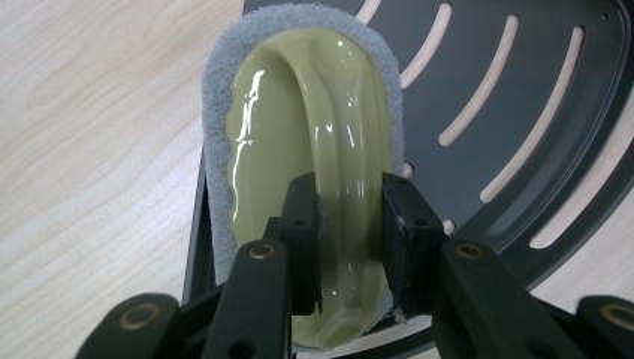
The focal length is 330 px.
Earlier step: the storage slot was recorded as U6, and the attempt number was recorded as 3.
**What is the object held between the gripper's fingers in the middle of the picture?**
A scrubber with a handle

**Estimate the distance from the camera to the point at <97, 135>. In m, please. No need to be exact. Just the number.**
0.17

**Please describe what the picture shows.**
A black gripper is grasping the olive-green handle of a grey sponge scrubber above a dark slotted rack on a light wood-grain surface.

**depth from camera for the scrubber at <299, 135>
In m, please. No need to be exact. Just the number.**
0.10

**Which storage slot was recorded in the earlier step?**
The storage slot was recorded as U6.

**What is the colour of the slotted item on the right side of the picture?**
The slotted item is dark grey.

